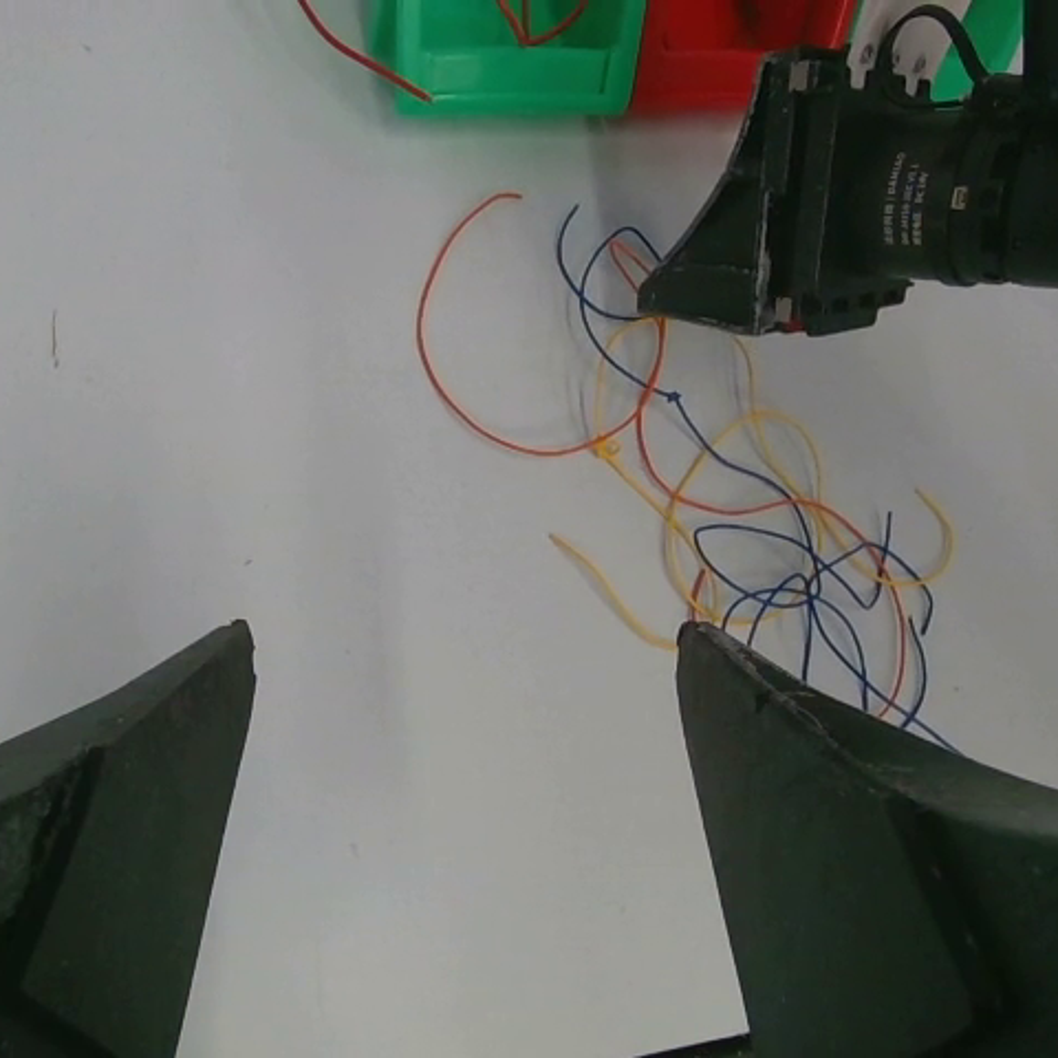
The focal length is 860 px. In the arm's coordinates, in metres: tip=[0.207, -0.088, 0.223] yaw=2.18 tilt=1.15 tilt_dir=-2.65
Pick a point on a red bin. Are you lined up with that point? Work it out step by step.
Red bin: at (688, 67)
Where the gripper would land, going straight down: (335, 707)
Error right in the image ≈ 0.161 m
Error up in the image ≈ 0.315 m
Image right, in the arm's axes = (cos(yaw), sin(yaw)) = (cos(2.18), sin(2.18)) = (-0.572, 0.820)
Image up, in the arm's axes = (-sin(yaw), cos(yaw)) = (-0.820, -0.572)
Move = error right · image right + error up · image up = 0.161 · (-0.572, 0.820) + 0.315 · (-0.820, -0.572) = (-0.350, -0.048) m
Goal = tip + move = (0.207, -0.088) + (-0.350, -0.048) = (-0.143, -0.136) m
Distance to move = √((-0.350)² + (-0.048)²) = 0.353 m
Lined up (within 0.02 m)? 0.353 ≥ 0.02, so no
